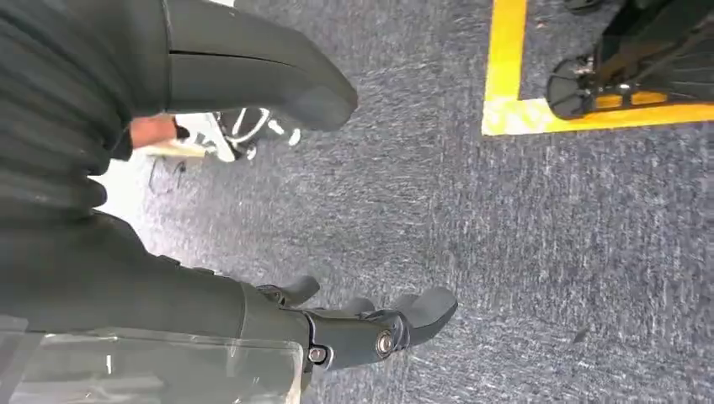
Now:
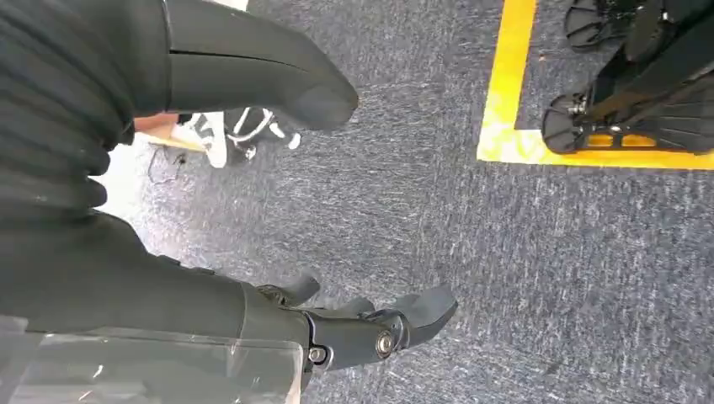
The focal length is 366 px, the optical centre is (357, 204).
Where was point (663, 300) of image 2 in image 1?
[689, 256]
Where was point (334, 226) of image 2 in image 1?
[343, 218]
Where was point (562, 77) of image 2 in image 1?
[562, 41]
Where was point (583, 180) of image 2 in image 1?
[594, 144]
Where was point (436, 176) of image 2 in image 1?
[442, 156]
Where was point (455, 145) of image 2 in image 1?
[458, 122]
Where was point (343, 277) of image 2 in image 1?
[357, 267]
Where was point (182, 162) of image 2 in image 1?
[182, 170]
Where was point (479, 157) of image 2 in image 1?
[484, 132]
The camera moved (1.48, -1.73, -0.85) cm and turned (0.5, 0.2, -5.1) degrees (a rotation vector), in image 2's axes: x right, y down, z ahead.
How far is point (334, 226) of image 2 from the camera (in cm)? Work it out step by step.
Same point in image 1: (343, 218)
Lens distortion: small
Without the rotation = (343, 218) rotated by (-0.5, -0.2, 5.1) degrees = (340, 220)
Disparity in x = 340 − 334 = 6 px, too small to triangulate
Estimated depth ≈ 84.9 cm
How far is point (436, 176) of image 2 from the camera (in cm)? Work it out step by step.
Same point in image 1: (442, 156)
Lens distortion: small
Without the rotation = (442, 156) rotated by (-0.5, -0.2, 5.1) degrees = (444, 167)
Disparity in y = 167 − 176 = -9 px, too small to triangulate
Estimated depth ≈ 70.8 cm
